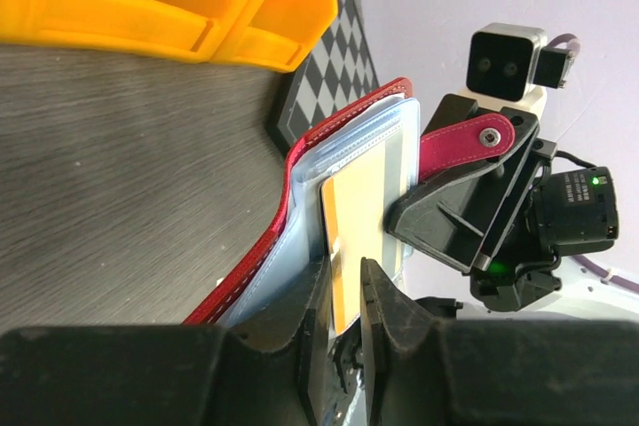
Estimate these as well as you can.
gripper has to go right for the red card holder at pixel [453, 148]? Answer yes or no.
yes
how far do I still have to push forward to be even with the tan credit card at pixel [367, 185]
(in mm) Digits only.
20
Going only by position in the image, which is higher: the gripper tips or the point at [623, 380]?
the gripper tips
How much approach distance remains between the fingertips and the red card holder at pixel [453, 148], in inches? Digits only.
2.6
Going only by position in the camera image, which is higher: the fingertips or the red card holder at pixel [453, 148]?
the red card holder at pixel [453, 148]
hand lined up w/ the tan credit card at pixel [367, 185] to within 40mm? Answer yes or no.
yes
